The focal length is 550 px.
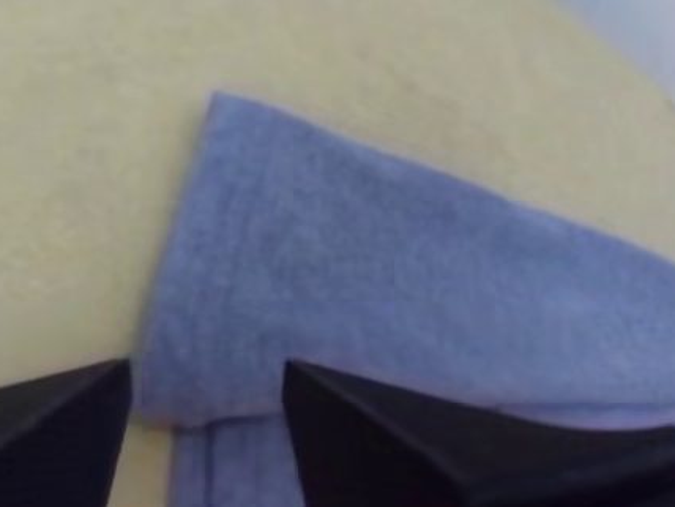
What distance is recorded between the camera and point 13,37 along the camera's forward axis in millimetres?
158

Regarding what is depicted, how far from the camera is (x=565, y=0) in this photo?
41.9 cm

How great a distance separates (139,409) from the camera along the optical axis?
143 millimetres

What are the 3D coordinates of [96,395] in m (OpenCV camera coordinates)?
(-0.039, 0.024, 0.083)

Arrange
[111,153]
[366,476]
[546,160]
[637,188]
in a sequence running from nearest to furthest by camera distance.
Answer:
[366,476] < [111,153] < [546,160] < [637,188]

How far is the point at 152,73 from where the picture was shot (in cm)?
18.0

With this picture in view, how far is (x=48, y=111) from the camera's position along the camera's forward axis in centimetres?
15.7

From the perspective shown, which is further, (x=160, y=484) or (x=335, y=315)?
(x=335, y=315)

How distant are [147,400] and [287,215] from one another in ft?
0.245

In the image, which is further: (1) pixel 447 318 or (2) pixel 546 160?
(2) pixel 546 160

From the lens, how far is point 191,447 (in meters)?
0.148

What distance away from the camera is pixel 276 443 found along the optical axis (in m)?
0.159

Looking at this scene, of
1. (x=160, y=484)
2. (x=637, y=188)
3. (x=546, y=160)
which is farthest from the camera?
(x=637, y=188)

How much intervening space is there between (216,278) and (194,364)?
27 millimetres

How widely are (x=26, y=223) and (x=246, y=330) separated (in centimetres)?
7.5

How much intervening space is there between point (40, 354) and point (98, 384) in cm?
6.8

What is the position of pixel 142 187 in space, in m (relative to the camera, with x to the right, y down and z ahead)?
(-0.062, -0.021, 0.166)

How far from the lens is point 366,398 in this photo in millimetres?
78

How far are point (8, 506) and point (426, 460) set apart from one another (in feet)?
0.151

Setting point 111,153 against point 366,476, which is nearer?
point 366,476

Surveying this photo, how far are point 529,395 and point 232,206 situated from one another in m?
0.135

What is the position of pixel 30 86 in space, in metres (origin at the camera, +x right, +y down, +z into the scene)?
(-0.102, -0.058, 0.156)

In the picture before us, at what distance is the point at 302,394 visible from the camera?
0.323 ft
